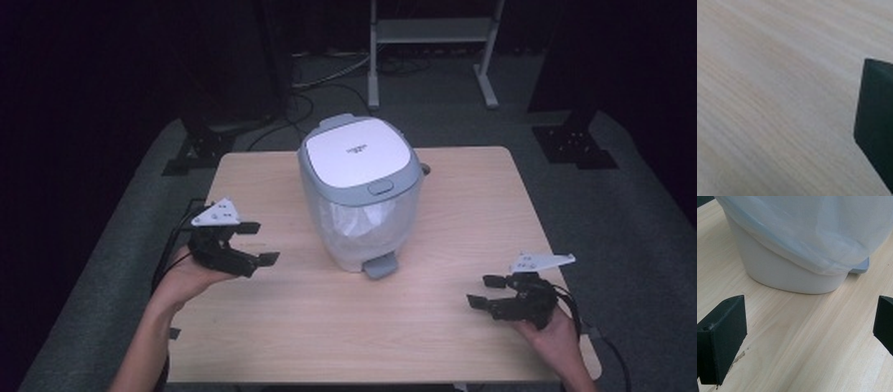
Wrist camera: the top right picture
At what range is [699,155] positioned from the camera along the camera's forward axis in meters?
0.144

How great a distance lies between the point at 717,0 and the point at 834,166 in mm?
92

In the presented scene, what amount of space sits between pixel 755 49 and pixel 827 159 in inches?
2.15

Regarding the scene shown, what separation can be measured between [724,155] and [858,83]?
0.191ft

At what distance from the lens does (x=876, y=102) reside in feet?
0.322

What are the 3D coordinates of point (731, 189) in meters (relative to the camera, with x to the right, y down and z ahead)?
(-0.023, 0.032, 0.139)

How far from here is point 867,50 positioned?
16.4 cm

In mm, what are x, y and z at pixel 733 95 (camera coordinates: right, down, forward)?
(-25, -1, 155)

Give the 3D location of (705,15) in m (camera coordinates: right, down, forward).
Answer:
(-0.041, -0.038, 0.174)

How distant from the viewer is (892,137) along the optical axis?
0.092m

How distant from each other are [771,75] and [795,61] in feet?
0.039

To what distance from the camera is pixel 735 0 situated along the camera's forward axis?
17.7 cm

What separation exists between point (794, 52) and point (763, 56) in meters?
0.013

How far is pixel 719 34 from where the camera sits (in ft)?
0.554

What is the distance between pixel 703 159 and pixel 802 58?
5.7 centimetres

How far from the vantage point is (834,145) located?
0.479 ft

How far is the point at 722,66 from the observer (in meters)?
0.161

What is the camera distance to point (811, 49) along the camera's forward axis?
16.5 cm
